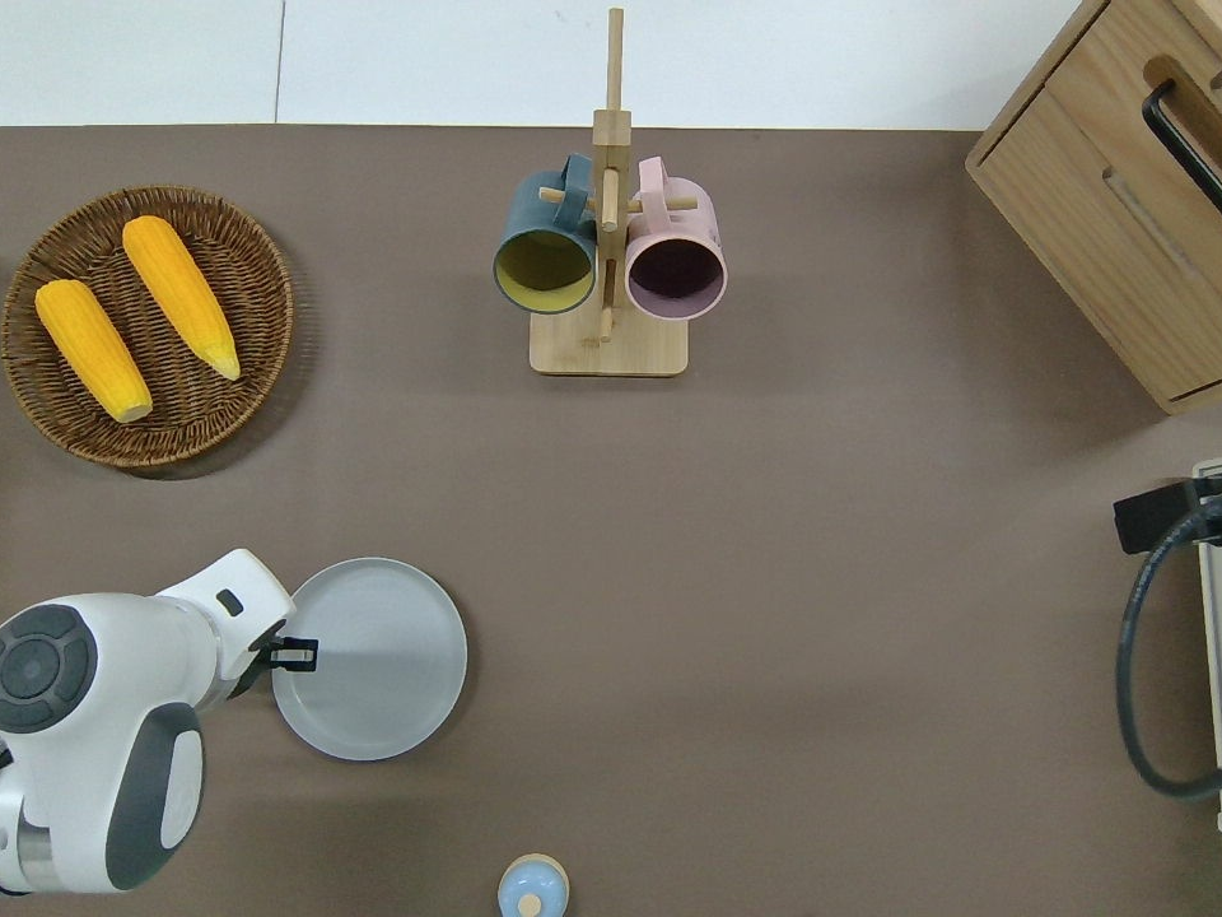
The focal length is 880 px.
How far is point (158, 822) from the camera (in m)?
0.516
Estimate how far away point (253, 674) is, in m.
0.691
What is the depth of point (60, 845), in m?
0.494
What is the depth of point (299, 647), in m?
0.755
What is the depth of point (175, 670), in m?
0.554
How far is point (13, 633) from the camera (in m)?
0.489
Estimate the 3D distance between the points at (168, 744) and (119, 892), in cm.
8.5
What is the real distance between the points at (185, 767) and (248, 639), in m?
0.106
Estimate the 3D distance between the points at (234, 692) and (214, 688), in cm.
6.9
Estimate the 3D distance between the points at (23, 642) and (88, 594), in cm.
4.6
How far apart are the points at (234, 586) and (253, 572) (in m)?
0.016
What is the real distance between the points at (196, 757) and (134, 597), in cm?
10.8
